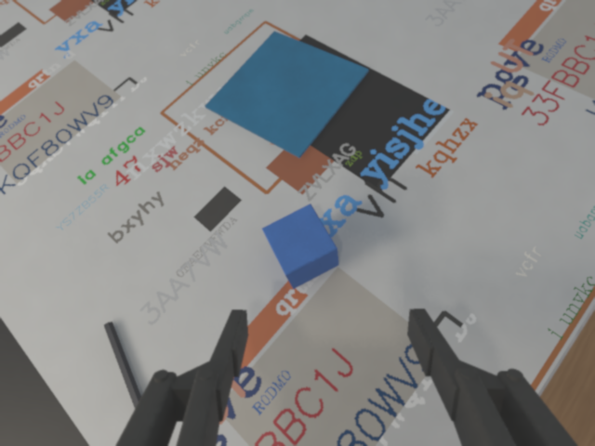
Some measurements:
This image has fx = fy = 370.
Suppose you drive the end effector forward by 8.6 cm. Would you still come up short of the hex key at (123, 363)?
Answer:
no
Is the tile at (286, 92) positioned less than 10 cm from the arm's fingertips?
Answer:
no
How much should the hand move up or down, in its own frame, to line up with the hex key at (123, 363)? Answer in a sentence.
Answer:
Shift 6.1 cm down to line up.
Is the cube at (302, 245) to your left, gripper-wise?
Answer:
yes
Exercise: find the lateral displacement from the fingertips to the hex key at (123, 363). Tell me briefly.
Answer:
Approximately 12.2 cm left.
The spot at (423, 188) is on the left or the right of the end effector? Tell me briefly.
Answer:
Right, I think.
